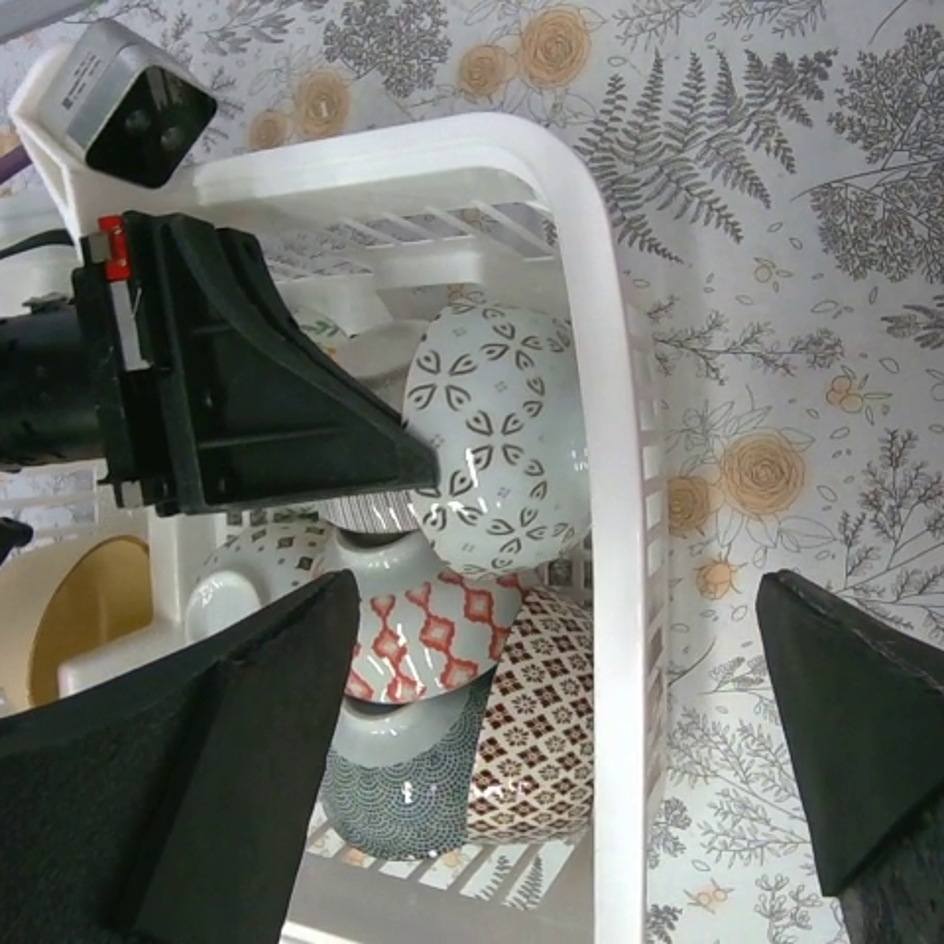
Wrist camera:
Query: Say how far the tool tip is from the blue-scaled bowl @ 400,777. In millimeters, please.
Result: Approximately 220 millimeters
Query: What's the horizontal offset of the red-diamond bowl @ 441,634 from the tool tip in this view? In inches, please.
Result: 2 inches left
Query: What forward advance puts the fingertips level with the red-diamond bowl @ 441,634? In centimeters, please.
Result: Approximately 8 centimeters
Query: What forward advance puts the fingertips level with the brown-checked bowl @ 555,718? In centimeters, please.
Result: Approximately 4 centimeters
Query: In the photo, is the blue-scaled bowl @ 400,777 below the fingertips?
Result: Yes
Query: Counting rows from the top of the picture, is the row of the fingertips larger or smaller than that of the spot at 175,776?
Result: Smaller
